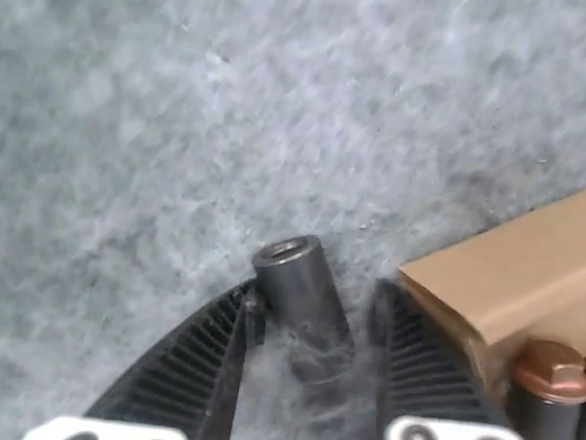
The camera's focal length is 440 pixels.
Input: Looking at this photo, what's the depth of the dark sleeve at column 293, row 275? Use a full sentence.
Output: From the viewpoint of this photo, the dark sleeve at column 293, row 275 is 10.4 centimeters away.
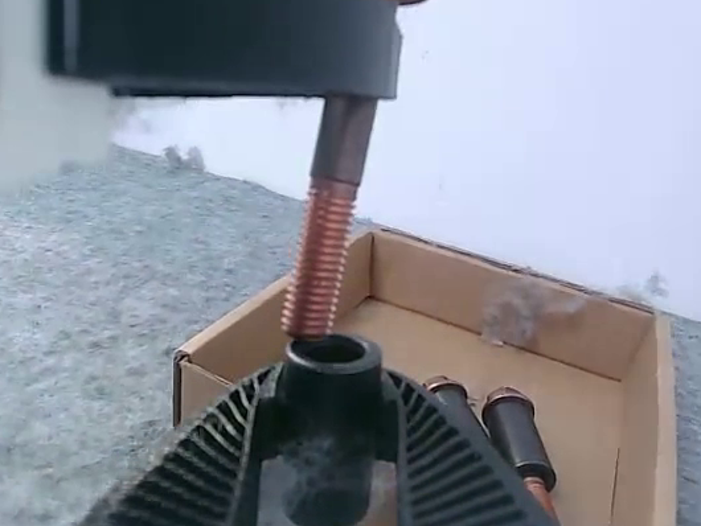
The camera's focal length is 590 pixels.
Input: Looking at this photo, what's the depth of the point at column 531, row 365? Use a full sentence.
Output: From the viewpoint of this photo, the point at column 531, row 365 is 28.9 centimeters away.
